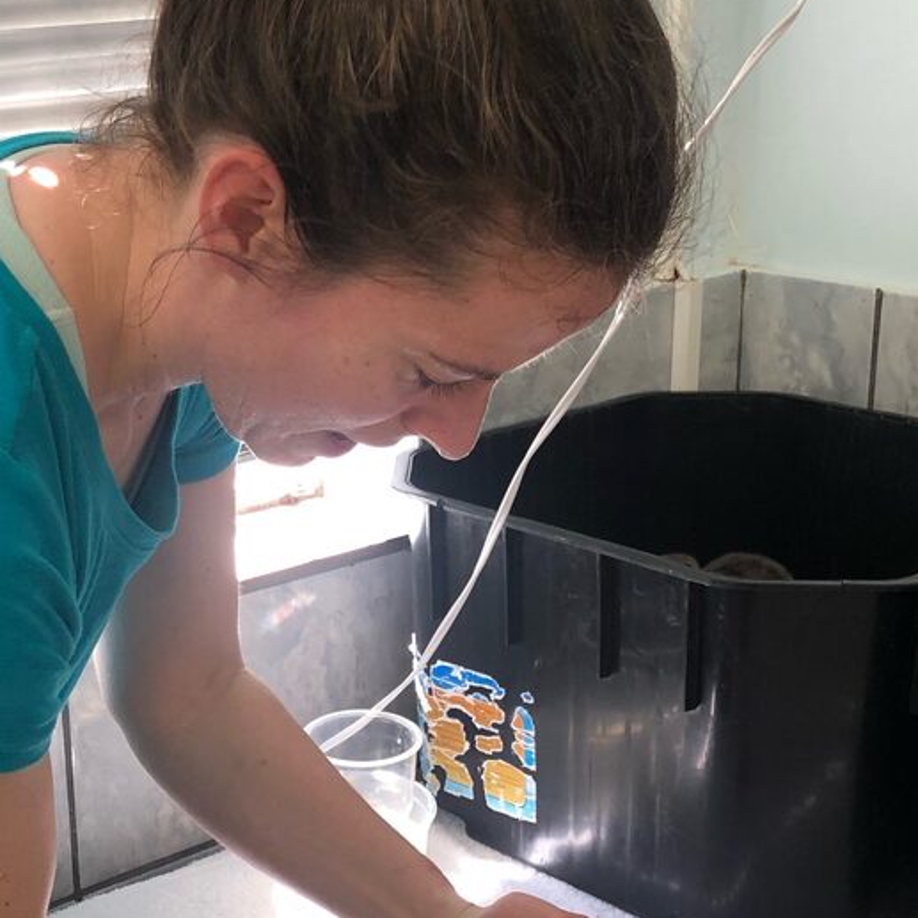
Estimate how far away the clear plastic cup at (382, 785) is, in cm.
121.4
